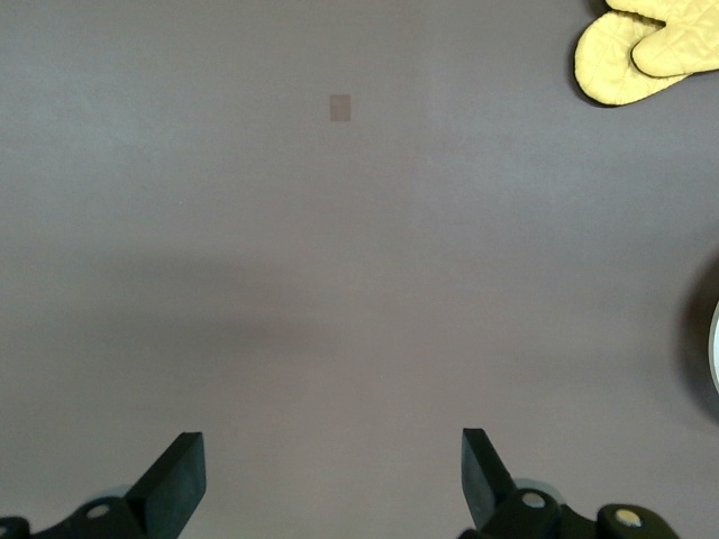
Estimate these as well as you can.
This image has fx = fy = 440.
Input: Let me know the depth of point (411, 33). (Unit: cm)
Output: About 48.8 cm
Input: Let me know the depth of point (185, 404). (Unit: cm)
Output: About 56.6 cm
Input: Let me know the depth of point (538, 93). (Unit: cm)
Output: About 49.8 cm
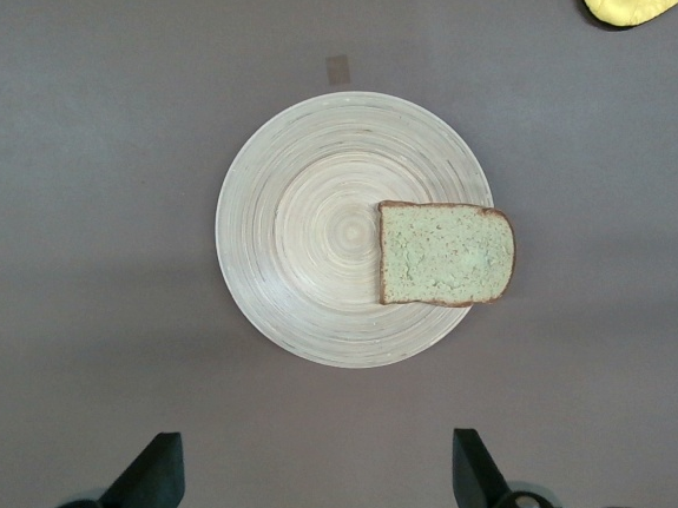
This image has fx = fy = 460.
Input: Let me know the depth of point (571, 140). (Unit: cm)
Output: About 51.1 cm
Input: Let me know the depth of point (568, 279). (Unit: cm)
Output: About 53.7 cm
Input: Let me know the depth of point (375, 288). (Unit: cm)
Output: About 53.1 cm
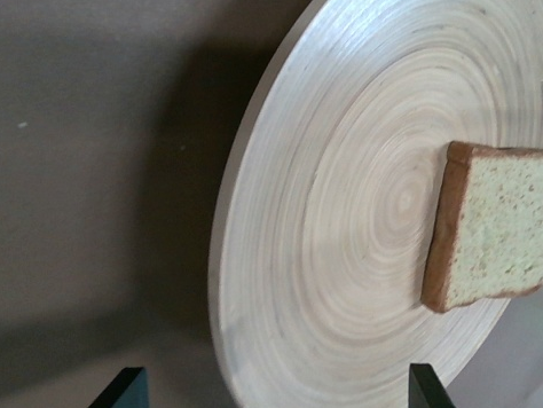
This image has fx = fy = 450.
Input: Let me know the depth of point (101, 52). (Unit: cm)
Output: About 15.4 cm
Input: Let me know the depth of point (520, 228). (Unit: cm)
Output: About 29.9 cm
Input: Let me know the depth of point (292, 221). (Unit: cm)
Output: About 20.4 cm
